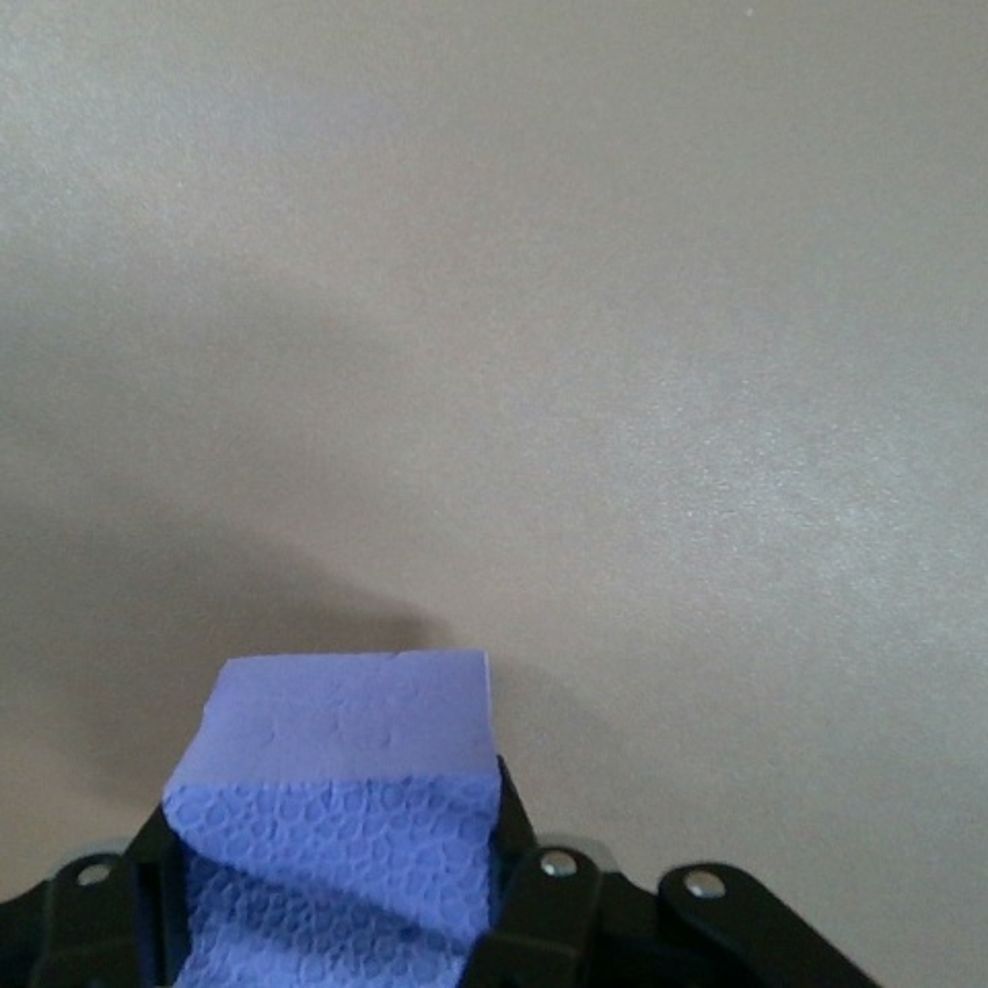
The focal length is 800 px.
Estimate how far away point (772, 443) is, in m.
0.198
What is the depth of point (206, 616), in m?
0.208
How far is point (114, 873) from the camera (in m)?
0.112
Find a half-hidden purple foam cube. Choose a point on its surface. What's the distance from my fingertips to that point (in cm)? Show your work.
Where the fingertips would meet: pixel (347, 787), depth ≈ 16.4 cm
Half-hidden purple foam cube: pixel (338, 777), depth ≈ 12.9 cm
Forward = object depth − fingertip depth = 12.9 − 16.4 = -3.5 cm
Right of the fingertips ≈ 0.1 cm
Down from the fingertips ≈ -1.4 cm
Distance = √(forward² + right² + down²) = √((-3.5)² + 0.1² + (-1.4)²) = 3.8 cm
